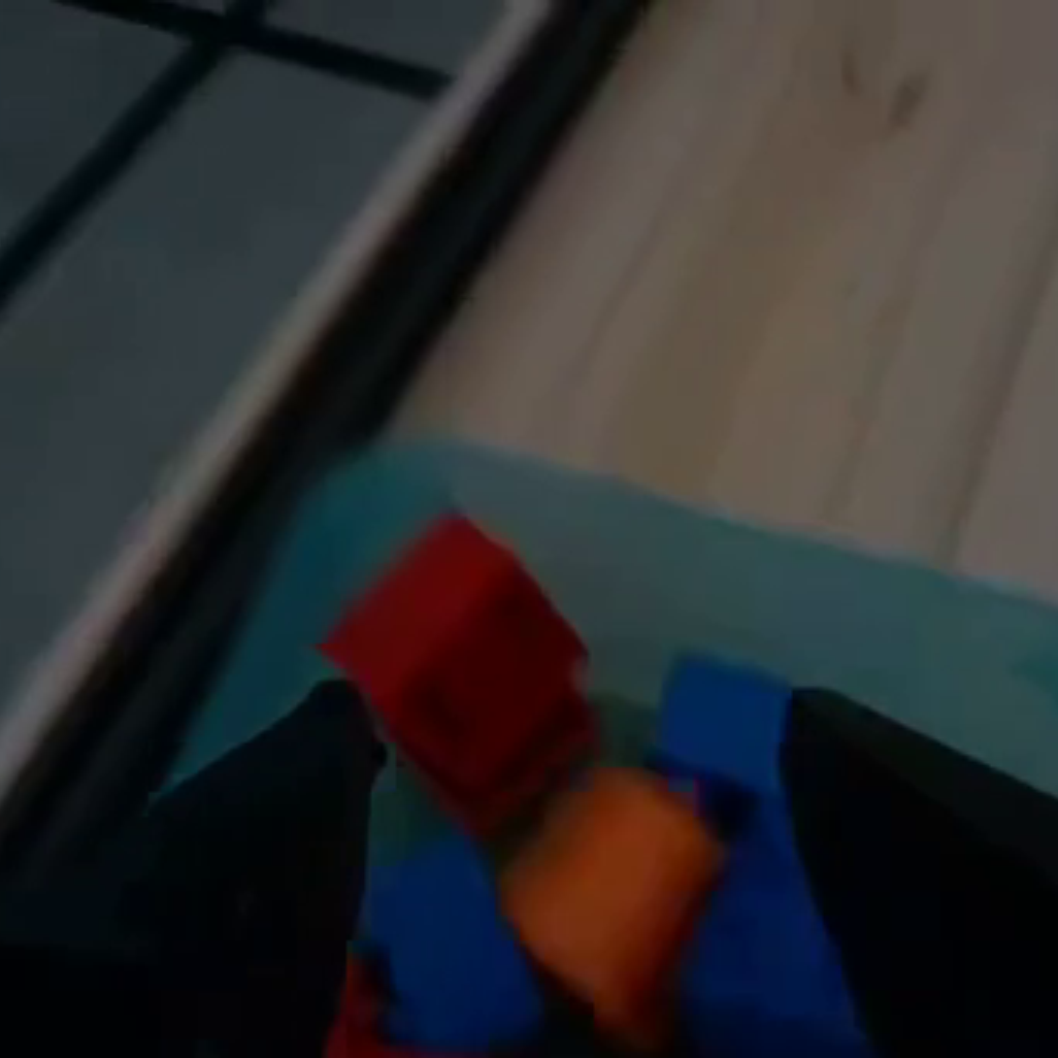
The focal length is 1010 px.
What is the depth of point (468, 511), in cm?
16.4
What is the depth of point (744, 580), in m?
0.16
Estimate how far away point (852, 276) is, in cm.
25.1
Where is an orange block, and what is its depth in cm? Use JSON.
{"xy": [604, 883], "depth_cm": 15.5}
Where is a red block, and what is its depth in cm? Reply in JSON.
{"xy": [459, 651], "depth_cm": 14.8}
